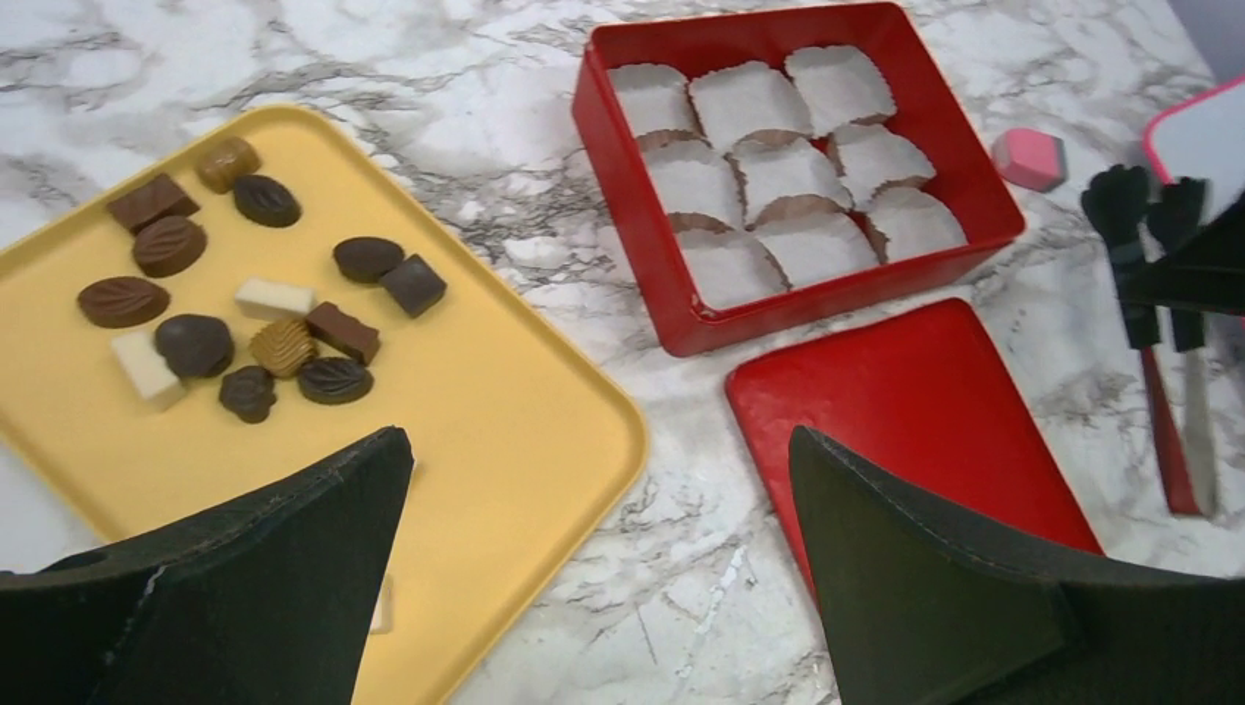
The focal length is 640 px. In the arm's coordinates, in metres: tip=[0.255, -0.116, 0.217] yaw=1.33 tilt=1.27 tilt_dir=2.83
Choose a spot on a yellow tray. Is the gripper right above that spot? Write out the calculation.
Yellow tray: pixel (524, 426)
Where the gripper would land: (524, 541)
Error right in the image ≈ -0.003 m
Error up in the image ≈ 0.061 m
Image right, in the arm's axes = (cos(yaw), sin(yaw)) = (cos(1.33), sin(1.33)) = (0.238, 0.971)
Image up, in the arm's axes = (-sin(yaw), cos(yaw)) = (-0.971, 0.238)
Move = error right * image right + error up * image up = -0.003 * (0.238, 0.971) + 0.061 * (-0.971, 0.238) = (-0.060, 0.012) m
Goal = tip + move = (0.255, -0.116) + (-0.060, 0.012) = (0.195, -0.104) m
Distance to move = sqrt((-0.060)^2 + 0.012^2) = 0.061 m
Lined up (within 0.02 m)? 0.061 >= 0.02, so no
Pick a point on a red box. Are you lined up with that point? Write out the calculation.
Red box: pixel (702, 44)
Where the gripper would land: (524, 541)
Error right in the image ≈ 0.098 m
Error up in the image ≈ 0.324 m
Image right, in the arm's axes = (cos(yaw), sin(yaw)) = (cos(1.33), sin(1.33)) = (0.238, 0.971)
Image up, in the arm's axes = (-sin(yaw), cos(yaw)) = (-0.971, 0.238)
Move = error right * image right + error up * image up = 0.098 * (0.238, 0.971) + 0.324 * (-0.971, 0.238) = (-0.291, 0.172) m
Goal = tip + move = (0.255, -0.116) + (-0.291, 0.172) = (-0.036, 0.056) m
Distance to move = sqrt((-0.291)^2 + 0.172^2) = 0.338 m
Lined up (within 0.02 m)? 0.338 >= 0.02, so no
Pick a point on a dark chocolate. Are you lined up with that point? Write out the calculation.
Dark chocolate: pixel (193, 337)
Where the gripper would land: (524, 541)
Error right in the image ≈ -0.168 m
Error up in the image ≈ 0.089 m
Image right, in the arm's axes = (cos(yaw), sin(yaw)) = (cos(1.33), sin(1.33)) = (0.238, 0.971)
Image up, in the arm's axes = (-sin(yaw), cos(yaw)) = (-0.971, 0.238)
Move = error right * image right + error up * image up = -0.168 * (0.238, 0.971) + 0.089 * (-0.971, 0.238) = (-0.126, -0.142) m
Goal = tip + move = (0.255, -0.116) + (-0.126, -0.142) = (0.129, -0.258) m
Distance to move = sqrt((-0.126)^2 + (-0.142)^2) = 0.190 m
Lined up (within 0.02 m)? 0.190 >= 0.02, so no
